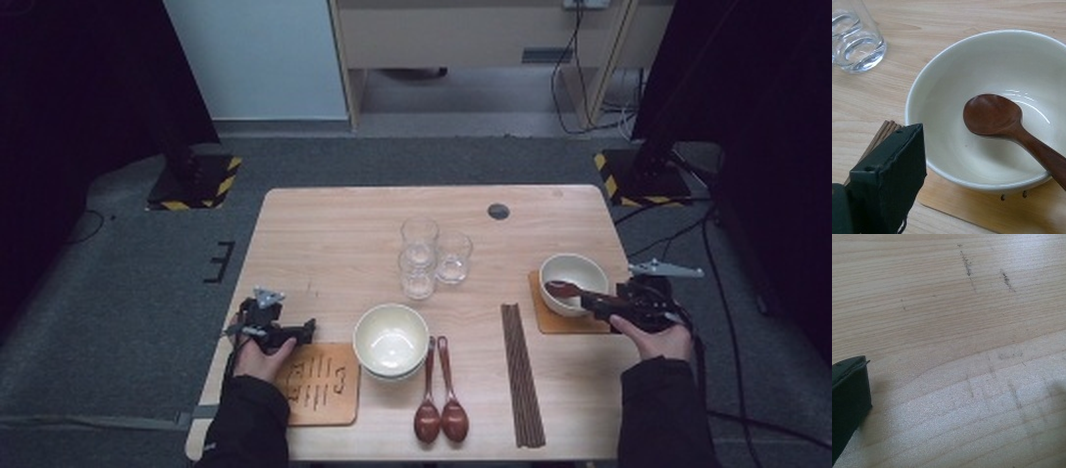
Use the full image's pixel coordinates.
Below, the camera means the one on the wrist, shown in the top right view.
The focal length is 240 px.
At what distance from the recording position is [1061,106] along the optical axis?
167mm

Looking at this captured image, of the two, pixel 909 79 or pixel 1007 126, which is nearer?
pixel 1007 126

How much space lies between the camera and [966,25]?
30.4 cm

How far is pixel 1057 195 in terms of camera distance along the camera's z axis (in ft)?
0.527

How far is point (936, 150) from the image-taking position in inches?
6.51

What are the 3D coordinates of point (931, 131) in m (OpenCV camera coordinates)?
(-0.012, 0.010, 0.170)

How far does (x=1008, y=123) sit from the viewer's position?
157 millimetres

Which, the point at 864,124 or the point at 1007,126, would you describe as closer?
the point at 1007,126

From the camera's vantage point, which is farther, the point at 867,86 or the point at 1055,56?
the point at 867,86

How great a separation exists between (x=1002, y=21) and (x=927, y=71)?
164 millimetres

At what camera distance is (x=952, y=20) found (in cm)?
31.9

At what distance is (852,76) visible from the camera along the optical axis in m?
0.312

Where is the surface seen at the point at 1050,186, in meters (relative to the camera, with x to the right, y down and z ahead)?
(0.076, 0.053, 0.166)

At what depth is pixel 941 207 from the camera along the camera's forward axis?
0.606ft

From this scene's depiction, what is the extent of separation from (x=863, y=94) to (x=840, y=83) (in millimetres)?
44

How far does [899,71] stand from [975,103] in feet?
0.488

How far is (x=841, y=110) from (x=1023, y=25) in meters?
0.231

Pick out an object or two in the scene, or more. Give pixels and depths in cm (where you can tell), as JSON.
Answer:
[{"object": "white bowl", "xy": [947, 89], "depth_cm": 19.0}, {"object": "spoon", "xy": [1017, 132]}]
